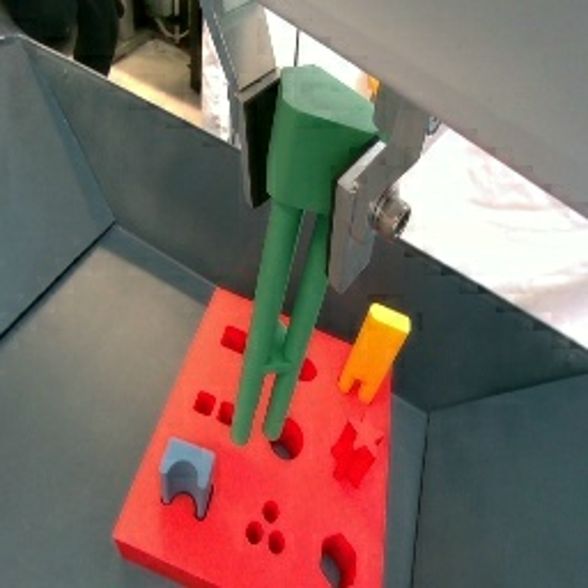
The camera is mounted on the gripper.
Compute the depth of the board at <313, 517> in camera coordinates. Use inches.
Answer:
The board at <313, 517> sits about 13.1in away.
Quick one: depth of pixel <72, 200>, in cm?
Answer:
Pixel <72, 200> sits about 49.0cm away.
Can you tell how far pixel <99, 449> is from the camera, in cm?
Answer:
Estimated at 37.2cm.
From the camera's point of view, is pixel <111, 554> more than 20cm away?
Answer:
Yes.
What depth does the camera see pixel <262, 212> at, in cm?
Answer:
Approximately 45.4cm.
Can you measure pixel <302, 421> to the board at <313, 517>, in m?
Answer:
It's about 0.073m.
